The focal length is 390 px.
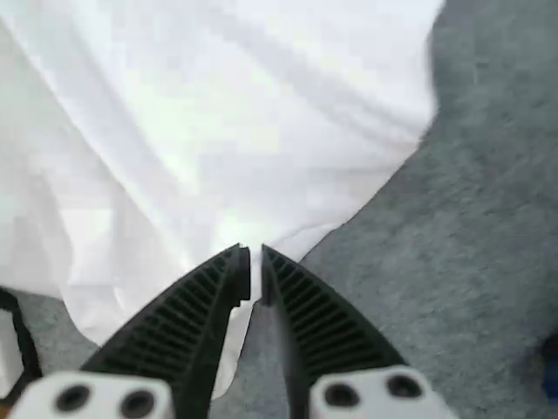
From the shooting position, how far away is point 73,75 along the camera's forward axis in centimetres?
15.5

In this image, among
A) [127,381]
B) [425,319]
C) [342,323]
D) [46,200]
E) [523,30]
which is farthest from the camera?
[425,319]

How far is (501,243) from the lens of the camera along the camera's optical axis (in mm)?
188

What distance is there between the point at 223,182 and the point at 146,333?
0.094 metres

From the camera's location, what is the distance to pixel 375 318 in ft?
0.708

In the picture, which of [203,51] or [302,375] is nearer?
[302,375]

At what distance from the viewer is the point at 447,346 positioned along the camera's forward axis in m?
0.224

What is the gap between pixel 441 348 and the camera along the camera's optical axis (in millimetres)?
226

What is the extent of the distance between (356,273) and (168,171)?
0.104m

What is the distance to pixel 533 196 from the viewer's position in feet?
0.573

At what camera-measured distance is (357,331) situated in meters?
0.093

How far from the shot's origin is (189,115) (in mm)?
161

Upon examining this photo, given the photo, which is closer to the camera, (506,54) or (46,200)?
(506,54)

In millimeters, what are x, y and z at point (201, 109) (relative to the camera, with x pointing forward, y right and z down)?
(160, -29, -39)

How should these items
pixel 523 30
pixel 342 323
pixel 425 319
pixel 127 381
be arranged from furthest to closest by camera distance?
1. pixel 425 319
2. pixel 523 30
3. pixel 342 323
4. pixel 127 381

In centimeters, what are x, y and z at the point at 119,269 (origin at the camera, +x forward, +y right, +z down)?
(20.4, -8.0, 3.3)

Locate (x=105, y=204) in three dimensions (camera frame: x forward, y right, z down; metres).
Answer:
(0.185, -0.079, 0.000)

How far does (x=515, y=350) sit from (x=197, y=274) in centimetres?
20.5

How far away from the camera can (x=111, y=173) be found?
177 mm

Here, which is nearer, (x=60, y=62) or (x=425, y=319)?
(x=60, y=62)

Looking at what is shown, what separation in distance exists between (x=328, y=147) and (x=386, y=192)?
34 mm

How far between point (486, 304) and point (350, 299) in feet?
0.232
